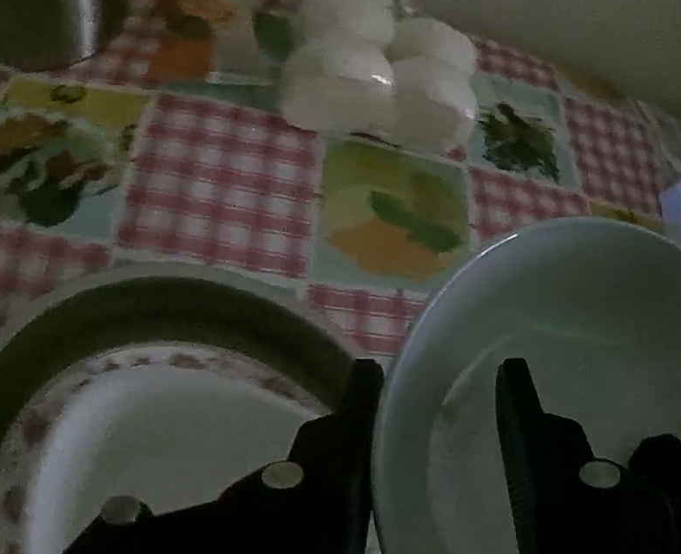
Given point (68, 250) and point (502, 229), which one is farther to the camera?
point (502, 229)

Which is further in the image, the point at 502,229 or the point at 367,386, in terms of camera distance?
the point at 502,229

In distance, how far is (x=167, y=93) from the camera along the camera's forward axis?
1.173 ft

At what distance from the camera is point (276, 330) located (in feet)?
0.87

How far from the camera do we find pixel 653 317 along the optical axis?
13.2 cm

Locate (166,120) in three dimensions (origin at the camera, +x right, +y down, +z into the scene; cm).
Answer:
(-12.5, -10.5, 34.9)

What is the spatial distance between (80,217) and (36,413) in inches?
5.40

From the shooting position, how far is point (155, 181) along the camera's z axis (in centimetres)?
32.9

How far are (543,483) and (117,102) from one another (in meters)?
0.36

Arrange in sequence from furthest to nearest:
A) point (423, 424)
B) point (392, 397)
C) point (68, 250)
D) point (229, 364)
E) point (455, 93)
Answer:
point (455, 93)
point (68, 250)
point (229, 364)
point (423, 424)
point (392, 397)

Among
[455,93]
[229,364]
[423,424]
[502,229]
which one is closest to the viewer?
[423,424]

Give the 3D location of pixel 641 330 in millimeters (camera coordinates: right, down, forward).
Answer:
(85, 17, 135)

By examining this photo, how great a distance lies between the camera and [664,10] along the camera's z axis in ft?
1.55

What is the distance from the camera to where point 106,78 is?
1.146ft

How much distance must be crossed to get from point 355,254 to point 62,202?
0.642 feet

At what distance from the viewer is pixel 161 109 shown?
0.35m

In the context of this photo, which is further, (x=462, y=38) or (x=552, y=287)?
(x=462, y=38)

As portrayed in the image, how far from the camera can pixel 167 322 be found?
0.827ft

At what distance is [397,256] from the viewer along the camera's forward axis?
0.36 m

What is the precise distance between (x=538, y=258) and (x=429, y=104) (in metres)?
0.25

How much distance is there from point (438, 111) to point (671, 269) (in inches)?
10.27

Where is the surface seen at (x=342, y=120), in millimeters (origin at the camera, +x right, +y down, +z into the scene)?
(0, -111, 369)
